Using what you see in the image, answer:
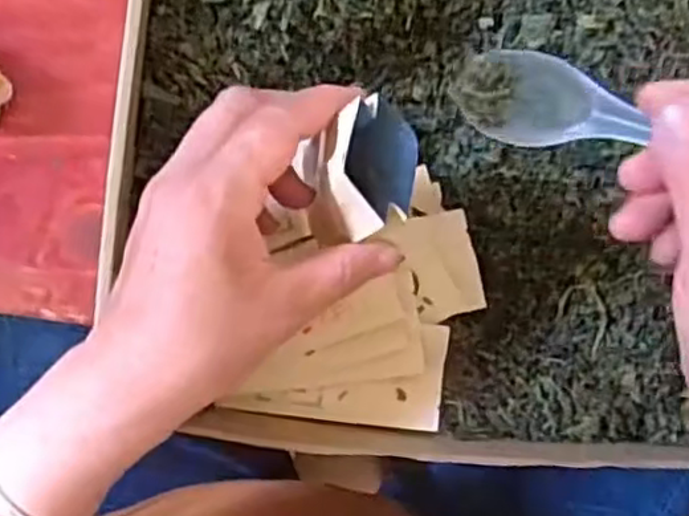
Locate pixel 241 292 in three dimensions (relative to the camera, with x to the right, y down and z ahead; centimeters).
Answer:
(-3.8, 1.3, 30.4)

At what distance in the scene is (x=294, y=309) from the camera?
12.70 inches

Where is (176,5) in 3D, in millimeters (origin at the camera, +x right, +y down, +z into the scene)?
(-76, -112, 388)

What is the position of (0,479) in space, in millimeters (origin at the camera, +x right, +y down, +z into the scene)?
(-125, 81, 297)

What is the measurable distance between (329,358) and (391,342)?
0.101 feet

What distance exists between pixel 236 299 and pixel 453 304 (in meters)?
0.15

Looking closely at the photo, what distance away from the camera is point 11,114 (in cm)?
42.5

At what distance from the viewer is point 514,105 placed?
32.2 centimetres

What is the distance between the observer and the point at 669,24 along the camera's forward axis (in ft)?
1.29

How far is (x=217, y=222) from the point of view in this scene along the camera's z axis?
11.73 inches

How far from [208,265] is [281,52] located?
0.15m

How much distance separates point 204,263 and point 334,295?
6.1 centimetres

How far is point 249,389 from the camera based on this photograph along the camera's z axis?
0.40 metres

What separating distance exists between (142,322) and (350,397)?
0.427 ft

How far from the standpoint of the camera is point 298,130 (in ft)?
1.05

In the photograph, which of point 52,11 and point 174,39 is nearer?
point 174,39

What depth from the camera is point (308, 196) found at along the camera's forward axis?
1.199ft

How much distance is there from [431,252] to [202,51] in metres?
0.14

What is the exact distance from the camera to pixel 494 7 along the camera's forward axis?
41.5 centimetres
